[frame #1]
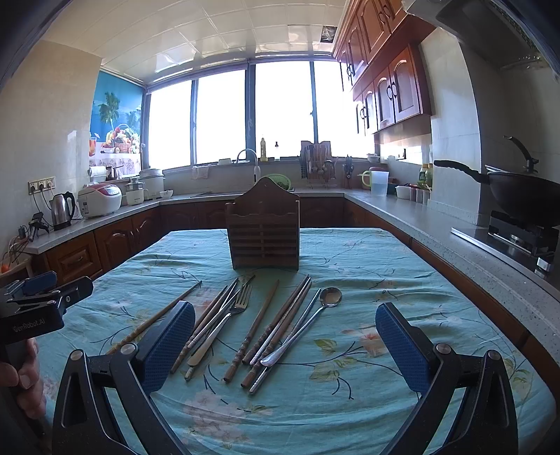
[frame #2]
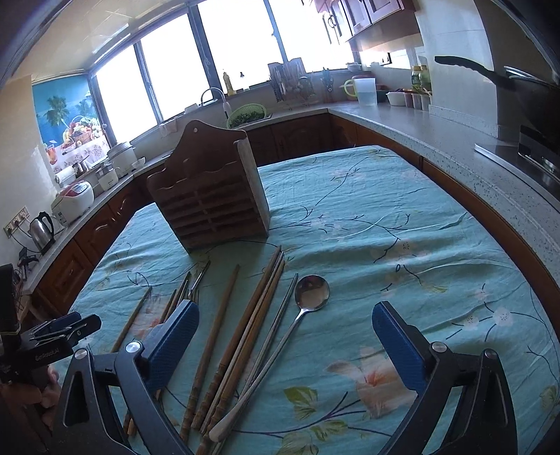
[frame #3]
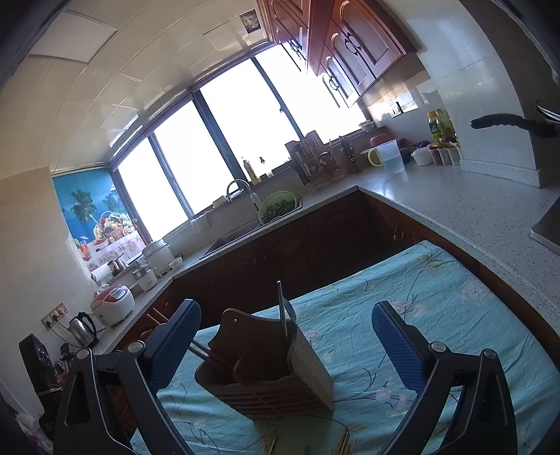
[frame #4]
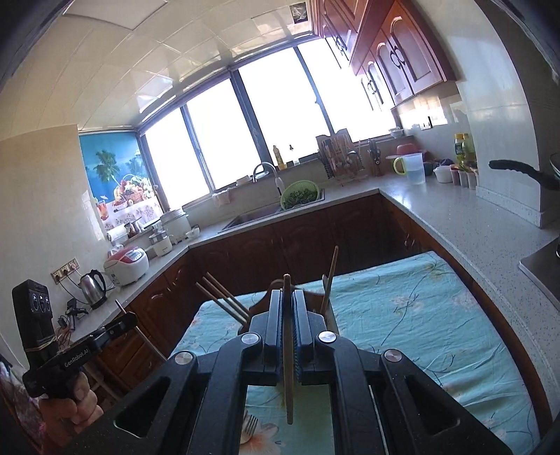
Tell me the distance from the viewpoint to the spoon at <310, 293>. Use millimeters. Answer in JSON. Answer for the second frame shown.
{"estimate_mm": 196}

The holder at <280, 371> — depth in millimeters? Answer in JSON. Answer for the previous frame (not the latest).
{"estimate_mm": 211}

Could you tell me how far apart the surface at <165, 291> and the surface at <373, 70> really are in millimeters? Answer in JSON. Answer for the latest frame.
{"estimate_mm": 1881}

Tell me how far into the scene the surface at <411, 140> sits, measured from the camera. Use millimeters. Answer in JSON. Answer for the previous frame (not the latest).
{"estimate_mm": 1092}

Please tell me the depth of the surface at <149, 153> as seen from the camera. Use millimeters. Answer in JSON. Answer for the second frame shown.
{"estimate_mm": 1590}

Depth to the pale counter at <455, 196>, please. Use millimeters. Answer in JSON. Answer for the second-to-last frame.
{"estimate_mm": 416}

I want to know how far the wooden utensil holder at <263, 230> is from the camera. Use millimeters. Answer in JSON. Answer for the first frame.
{"estimate_mm": 392}

